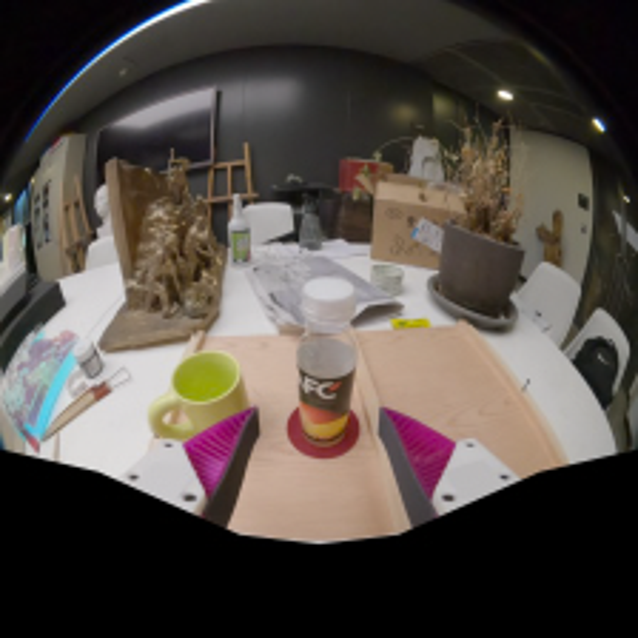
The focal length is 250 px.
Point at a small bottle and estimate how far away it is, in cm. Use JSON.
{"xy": [326, 354], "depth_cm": 18.6}
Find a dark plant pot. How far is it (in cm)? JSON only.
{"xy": [479, 274], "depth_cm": 45.2}
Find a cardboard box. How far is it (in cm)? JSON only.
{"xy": [400, 200], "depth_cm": 70.6}
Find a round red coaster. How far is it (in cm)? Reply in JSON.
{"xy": [294, 434], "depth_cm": 27.8}
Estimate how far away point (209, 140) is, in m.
1.638
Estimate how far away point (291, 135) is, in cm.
183.1
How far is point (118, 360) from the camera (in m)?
0.355
